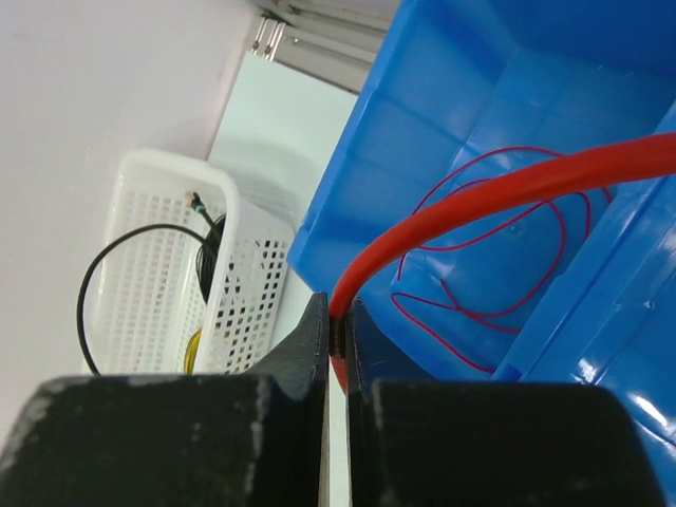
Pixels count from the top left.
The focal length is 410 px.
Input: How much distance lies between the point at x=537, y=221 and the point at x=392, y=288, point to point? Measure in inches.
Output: Looks like 4.7in.
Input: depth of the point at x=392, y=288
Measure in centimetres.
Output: The camera is 33.2cm from the point at x=392, y=288.
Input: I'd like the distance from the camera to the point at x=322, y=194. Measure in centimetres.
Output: Roughly 24.5cm from the viewpoint.
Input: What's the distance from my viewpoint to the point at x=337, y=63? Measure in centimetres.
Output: 42.8cm, roughly.
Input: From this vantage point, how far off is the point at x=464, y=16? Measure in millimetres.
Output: I'd estimate 235mm.
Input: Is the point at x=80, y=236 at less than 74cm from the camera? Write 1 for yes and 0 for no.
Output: 1
